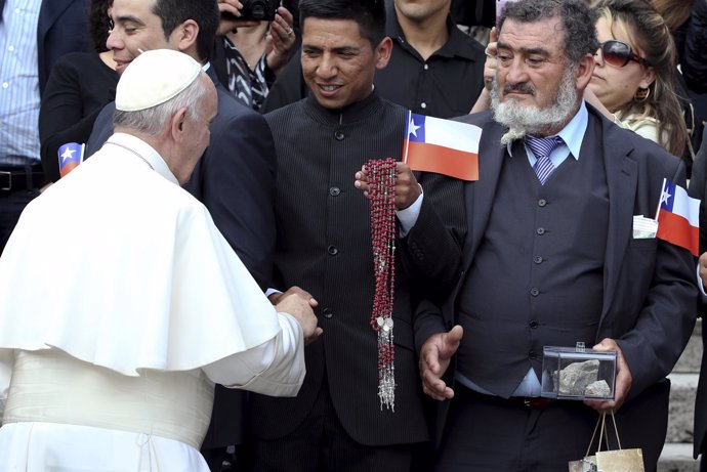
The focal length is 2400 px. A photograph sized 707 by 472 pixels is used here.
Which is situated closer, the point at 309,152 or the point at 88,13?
the point at 309,152

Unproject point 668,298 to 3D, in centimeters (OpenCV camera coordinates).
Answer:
(119, 24, 906)

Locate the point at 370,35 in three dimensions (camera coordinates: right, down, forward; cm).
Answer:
(7, -80, 955)

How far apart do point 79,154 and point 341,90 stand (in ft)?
3.56

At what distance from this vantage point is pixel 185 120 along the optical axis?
7633mm

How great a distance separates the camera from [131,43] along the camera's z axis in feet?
30.0

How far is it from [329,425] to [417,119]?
49.3 inches

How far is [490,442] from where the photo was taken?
9.00 meters

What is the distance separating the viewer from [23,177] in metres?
12.8

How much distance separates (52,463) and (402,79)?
5072mm

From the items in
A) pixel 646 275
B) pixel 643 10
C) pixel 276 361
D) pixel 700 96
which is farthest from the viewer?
pixel 700 96

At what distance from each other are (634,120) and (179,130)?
12.1 ft

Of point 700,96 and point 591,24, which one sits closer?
point 591,24

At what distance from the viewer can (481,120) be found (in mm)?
9655

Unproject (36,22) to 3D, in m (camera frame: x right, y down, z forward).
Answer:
(-1.76, -1.19, 13.33)

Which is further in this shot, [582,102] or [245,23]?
[245,23]

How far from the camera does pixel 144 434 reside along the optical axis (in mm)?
7303

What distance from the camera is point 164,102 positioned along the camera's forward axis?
754cm

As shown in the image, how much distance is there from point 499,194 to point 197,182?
126 centimetres

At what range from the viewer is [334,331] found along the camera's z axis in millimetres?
9091

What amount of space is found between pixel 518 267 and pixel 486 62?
2115mm

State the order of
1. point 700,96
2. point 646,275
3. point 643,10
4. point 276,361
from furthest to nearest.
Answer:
1. point 700,96
2. point 643,10
3. point 646,275
4. point 276,361

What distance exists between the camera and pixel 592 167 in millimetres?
9174
